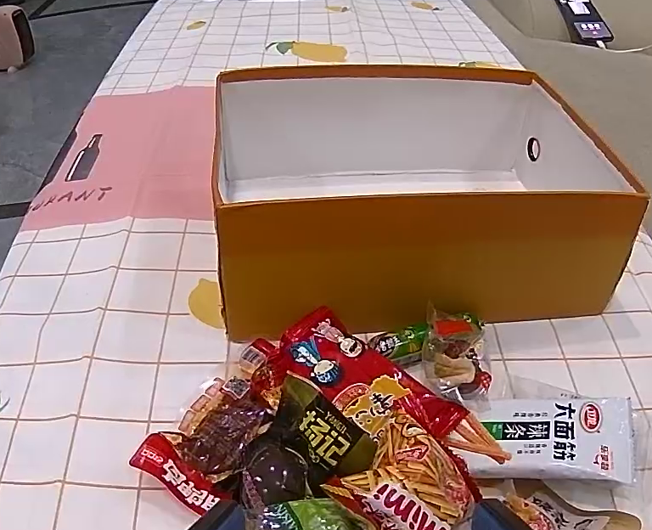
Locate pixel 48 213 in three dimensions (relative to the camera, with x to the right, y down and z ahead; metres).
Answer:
(-0.262, -0.055, 0.563)

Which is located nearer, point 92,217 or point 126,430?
point 126,430

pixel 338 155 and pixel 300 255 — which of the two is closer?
pixel 300 255

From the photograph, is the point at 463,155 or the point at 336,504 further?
the point at 463,155

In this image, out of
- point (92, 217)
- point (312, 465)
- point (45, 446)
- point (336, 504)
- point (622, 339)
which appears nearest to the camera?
point (336, 504)

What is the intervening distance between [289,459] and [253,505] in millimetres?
32

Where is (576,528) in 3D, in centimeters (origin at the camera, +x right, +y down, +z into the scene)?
(14.2, 14.6, 31.7)

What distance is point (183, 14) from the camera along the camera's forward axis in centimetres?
104.5

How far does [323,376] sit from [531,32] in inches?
37.36

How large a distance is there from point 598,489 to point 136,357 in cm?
31.5

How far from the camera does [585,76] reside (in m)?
0.892

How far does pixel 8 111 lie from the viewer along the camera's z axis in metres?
1.696

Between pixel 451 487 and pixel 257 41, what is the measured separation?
778mm

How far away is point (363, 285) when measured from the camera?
0.418 meters

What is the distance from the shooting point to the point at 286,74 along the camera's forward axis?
536 millimetres

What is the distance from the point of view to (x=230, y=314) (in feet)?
1.378

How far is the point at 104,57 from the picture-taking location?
199.8 cm

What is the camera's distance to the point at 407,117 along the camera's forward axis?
577 mm

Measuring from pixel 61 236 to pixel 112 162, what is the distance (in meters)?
0.124

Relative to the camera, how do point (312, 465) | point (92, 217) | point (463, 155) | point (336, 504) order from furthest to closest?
point (463, 155)
point (92, 217)
point (312, 465)
point (336, 504)

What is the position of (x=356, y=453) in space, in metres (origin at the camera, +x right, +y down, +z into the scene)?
(0.016, 0.100, 0.328)

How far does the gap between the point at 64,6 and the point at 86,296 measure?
8.825ft

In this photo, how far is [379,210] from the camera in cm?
38.1
